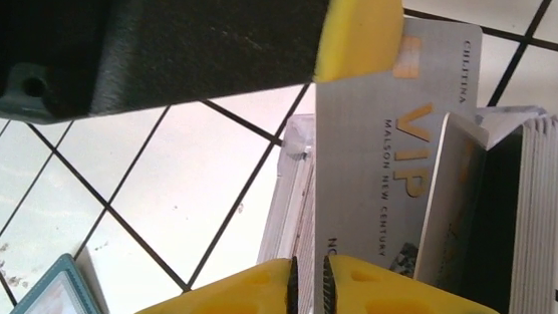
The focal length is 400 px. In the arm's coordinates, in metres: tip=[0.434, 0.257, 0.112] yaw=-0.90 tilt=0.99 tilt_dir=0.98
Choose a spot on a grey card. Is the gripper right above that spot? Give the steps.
Grey card: pixel (383, 148)
Going straight down, the gripper lands at: (408, 300)
Error right in the picture ≈ 0.019 m, ignoring height (the point only appears left of the landing spot because of the viewpoint)
Error up in the picture ≈ 0.032 m
Picture right, in the arm's axes = (cos(yaw), sin(yaw)) = (cos(-0.90), sin(-0.90)) = (0.622, -0.783)
Picture up, in the arm's axes = (-sin(yaw), cos(yaw)) = (0.783, 0.622)
Move = error right × picture right + error up × picture up = 0.019 × (0.622, -0.783) + 0.032 × (0.783, 0.622) = (0.037, 0.005) m
Goal = tip + move = (0.434, 0.257) + (0.037, 0.005) = (0.471, 0.262) m
Distance to move = √(0.037² + 0.005²) = 0.037 m
Lined up (within 0.02 m)? 0.037 ≥ 0.02, so no
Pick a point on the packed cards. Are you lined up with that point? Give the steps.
Packed cards: pixel (540, 209)
Going straight down, the gripper lands at: (408, 300)
Error right in the picture ≈ 0.054 m
Error up in the picture ≈ 0.016 m
Picture right, in the arm's axes = (cos(yaw), sin(yaw)) = (cos(-0.90), sin(-0.90)) = (0.622, -0.783)
Picture up, in the arm's axes = (-sin(yaw), cos(yaw)) = (0.783, 0.622)
Move = error right × picture right + error up × picture up = 0.054 × (0.622, -0.783) + 0.016 × (0.783, 0.622) = (0.046, -0.032) m
Goal = tip + move = (0.434, 0.257) + (0.046, -0.032) = (0.480, 0.225) m
Distance to move = √(0.046² + (-0.032)²) = 0.056 m
Lined up (within 0.02 m)? 0.056 ≥ 0.02, so no
